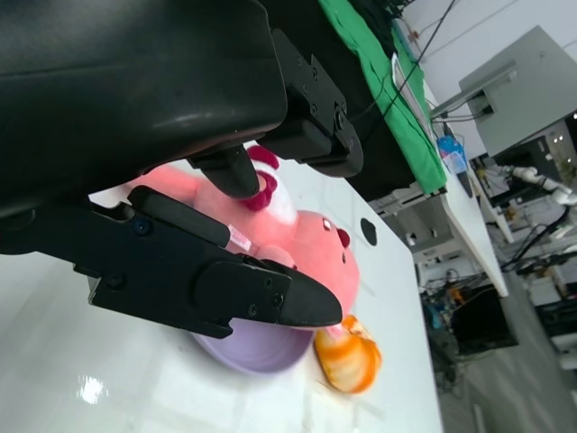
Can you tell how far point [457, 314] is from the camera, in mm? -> Roughly 2965 millimetres
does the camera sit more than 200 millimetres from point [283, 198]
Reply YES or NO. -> YES
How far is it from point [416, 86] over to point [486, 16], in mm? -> Roughly 895 millimetres
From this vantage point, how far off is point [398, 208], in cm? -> Roughly 108.0 centimetres
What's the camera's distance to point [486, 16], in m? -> Roughly 1.733 metres
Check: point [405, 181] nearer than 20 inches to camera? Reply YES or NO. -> NO
